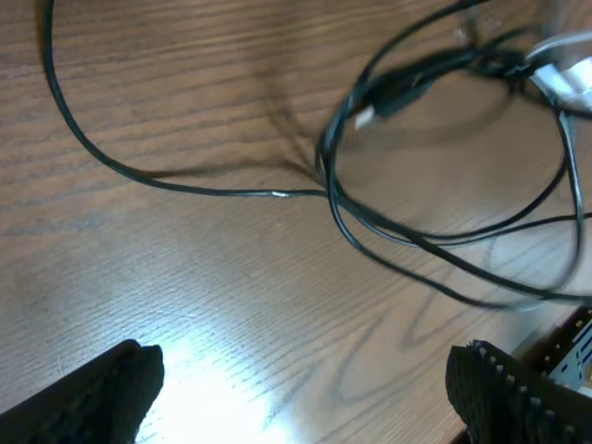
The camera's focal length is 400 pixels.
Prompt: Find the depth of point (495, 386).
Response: 81 mm.

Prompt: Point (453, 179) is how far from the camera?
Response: 421 mm.

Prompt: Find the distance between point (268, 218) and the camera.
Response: 315 mm.

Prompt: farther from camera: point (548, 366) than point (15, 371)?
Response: Yes.

